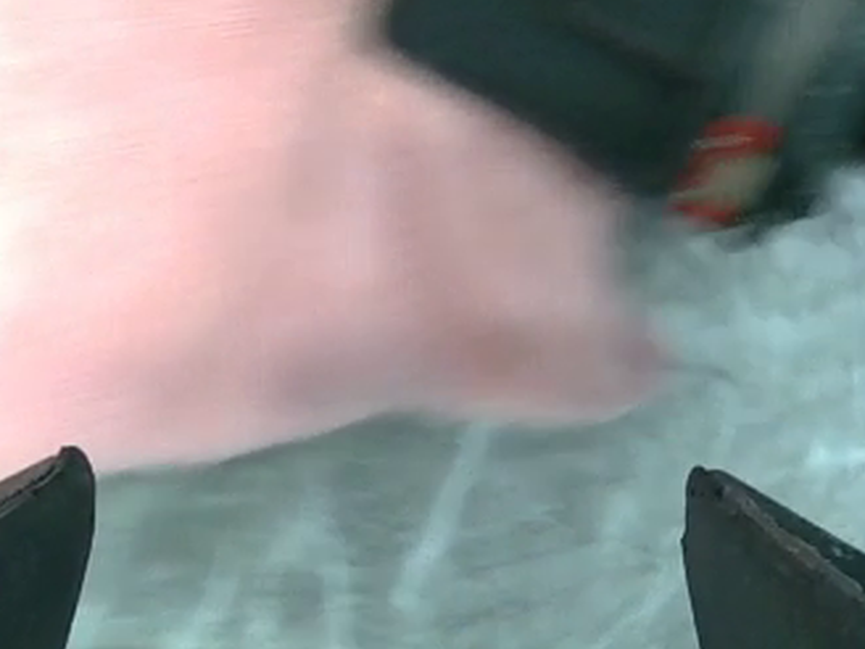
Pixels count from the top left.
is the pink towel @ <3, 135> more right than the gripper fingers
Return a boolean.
false

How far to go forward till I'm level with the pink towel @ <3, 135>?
0.101 m

